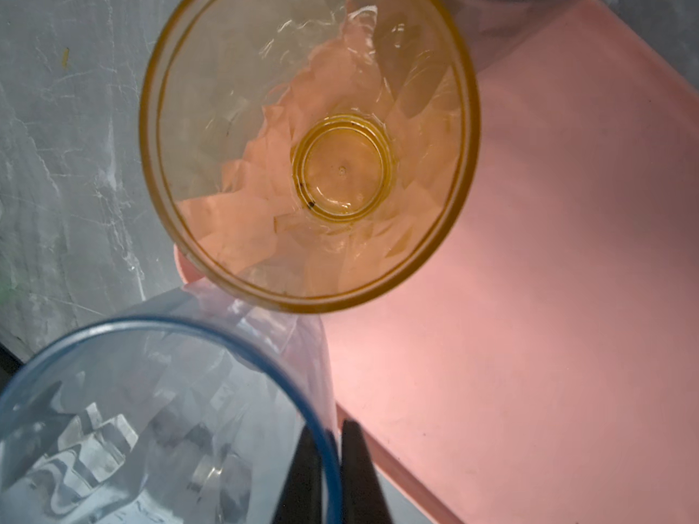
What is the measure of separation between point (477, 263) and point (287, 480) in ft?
0.595

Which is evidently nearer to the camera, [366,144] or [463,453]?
[366,144]

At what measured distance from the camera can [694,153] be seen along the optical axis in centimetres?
21.8

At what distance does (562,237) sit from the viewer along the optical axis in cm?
22.7

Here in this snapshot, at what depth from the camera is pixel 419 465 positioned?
253 millimetres

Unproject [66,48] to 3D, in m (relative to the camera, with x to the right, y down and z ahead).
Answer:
(-0.185, -0.130, 0.214)

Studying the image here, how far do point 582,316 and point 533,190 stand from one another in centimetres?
7.7

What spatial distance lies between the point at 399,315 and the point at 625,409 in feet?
0.481

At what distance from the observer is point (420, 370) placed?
242 millimetres

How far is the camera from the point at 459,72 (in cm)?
8.4

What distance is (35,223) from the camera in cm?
23.4

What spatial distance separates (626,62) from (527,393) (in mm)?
189

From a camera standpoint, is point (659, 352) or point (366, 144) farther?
point (659, 352)

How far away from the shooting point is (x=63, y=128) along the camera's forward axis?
223mm

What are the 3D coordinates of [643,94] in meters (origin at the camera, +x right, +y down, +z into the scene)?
(0.164, -0.089, 0.213)

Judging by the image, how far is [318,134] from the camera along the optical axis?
0.215 metres

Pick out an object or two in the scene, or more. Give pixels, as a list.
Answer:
- tall blue glass (146, 448)
- amber glass (308, 126)
